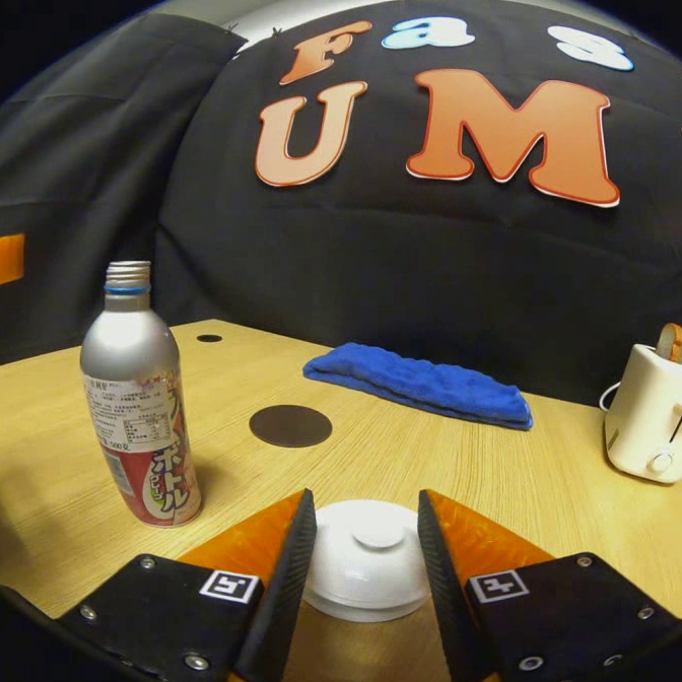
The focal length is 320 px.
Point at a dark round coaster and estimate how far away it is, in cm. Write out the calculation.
Location: (295, 426)
Endpoints: (250, 426), (331, 426)
Size in the image = 331 − 250 = 81 px
Physical size ≈ 9.6 cm
Depth = focal length × physical size ÷ size in the image = 320 × 9.6 ÷ 81 = 37.9 cm
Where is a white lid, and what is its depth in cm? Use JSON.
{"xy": [367, 584], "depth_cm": 10.7}
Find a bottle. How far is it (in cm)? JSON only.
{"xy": [129, 345], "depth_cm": 13.5}
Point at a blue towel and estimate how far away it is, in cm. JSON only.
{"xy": [454, 391], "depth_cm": 47.6}
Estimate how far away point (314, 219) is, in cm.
61.2
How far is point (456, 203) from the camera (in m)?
0.484
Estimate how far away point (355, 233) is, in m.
0.587
